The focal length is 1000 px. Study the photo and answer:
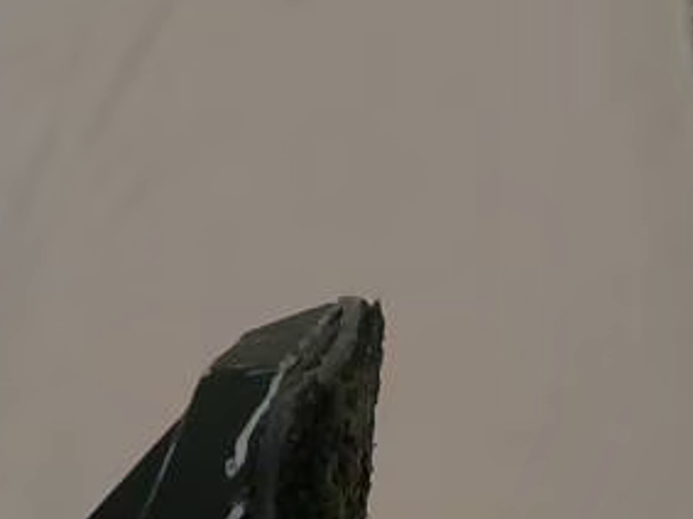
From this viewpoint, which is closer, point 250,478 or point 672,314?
point 250,478

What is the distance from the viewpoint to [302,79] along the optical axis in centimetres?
45.0

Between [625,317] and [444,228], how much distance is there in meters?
0.080

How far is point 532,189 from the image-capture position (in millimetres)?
397

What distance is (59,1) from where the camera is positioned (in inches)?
19.61

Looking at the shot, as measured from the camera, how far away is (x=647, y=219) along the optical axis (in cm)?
38.1

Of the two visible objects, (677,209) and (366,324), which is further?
(677,209)

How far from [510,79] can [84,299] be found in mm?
199

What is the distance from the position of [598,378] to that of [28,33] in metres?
0.314

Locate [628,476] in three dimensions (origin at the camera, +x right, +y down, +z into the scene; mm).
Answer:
(96, 74, 330)

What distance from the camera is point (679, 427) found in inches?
13.19

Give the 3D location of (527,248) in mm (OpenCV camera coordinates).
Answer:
(71, -4, 382)

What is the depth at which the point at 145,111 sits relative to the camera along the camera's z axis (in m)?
0.451

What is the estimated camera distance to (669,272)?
367mm

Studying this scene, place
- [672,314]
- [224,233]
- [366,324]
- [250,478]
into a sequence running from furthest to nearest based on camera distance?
[224,233]
[672,314]
[366,324]
[250,478]

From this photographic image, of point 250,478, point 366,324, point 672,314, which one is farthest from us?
point 672,314

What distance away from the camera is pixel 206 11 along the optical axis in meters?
0.483

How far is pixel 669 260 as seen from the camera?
0.369m

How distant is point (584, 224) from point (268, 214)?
0.419 feet

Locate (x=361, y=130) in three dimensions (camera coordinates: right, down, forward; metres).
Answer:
(0.007, -0.055, 0.428)

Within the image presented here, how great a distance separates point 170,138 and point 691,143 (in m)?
0.222
